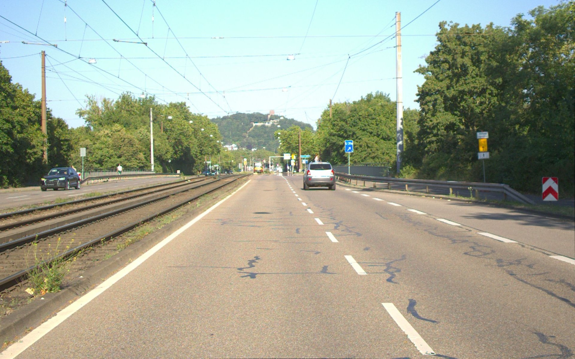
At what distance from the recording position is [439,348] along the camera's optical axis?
859 centimetres

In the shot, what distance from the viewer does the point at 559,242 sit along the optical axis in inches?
785

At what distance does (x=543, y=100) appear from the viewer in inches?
2348

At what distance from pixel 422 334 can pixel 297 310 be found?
1.89m

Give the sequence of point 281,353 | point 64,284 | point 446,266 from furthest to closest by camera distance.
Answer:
point 446,266 > point 64,284 > point 281,353

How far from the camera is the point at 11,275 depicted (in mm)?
14664

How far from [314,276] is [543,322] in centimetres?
452

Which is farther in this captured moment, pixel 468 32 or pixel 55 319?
pixel 468 32

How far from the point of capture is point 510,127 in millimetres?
55437

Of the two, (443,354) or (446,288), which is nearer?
(443,354)

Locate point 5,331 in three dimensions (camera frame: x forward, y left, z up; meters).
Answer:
(8.58, 2.34, -1.29)

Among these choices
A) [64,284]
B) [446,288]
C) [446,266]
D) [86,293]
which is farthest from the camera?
[446,266]

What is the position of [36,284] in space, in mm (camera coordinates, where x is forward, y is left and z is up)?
(13340, 3240, -1400)

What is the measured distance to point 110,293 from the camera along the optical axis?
12.1 metres

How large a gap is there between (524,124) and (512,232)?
32999mm

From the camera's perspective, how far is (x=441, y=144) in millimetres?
66093

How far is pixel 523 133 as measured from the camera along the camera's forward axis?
55.3 m

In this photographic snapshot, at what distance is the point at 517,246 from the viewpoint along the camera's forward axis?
19.2m

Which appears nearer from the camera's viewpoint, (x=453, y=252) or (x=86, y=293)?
(x=86, y=293)

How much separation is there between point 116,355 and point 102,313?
2236 millimetres

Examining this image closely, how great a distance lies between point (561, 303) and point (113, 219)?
18945 mm

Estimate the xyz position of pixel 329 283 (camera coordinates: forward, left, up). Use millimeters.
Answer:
(13128, -564, -1372)

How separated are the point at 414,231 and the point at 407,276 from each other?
9.73m
